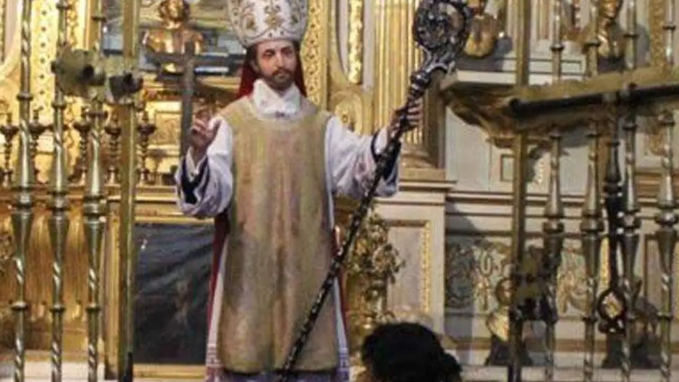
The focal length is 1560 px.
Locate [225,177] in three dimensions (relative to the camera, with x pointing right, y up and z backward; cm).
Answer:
(-35, 4, -486)

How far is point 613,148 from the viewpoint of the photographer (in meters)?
5.59

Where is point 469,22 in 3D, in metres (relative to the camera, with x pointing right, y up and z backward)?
(0.40, 0.52, -4.86)

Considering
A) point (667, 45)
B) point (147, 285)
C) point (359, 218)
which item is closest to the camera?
point (359, 218)

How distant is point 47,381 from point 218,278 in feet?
11.1

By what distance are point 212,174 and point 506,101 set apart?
1.45 m

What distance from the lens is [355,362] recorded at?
27.7ft

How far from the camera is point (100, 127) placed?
16.6 ft

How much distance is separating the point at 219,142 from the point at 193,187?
209mm

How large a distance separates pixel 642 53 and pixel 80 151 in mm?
3590

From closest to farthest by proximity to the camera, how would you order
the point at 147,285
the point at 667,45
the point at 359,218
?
the point at 359,218 < the point at 667,45 < the point at 147,285

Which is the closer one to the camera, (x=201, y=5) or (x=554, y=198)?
(x=554, y=198)

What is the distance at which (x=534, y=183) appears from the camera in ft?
32.0

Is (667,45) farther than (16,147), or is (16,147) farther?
(16,147)

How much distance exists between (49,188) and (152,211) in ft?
12.8

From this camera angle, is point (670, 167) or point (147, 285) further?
point (147, 285)

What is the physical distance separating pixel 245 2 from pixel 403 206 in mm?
4244

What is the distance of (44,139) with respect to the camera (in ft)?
30.9

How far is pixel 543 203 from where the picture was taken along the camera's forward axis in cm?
959

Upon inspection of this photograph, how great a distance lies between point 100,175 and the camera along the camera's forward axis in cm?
492

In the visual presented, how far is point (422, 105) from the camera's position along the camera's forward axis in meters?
9.39

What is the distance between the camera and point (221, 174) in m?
4.84

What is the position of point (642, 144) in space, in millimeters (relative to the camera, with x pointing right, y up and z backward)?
(1919, 293, -9945)
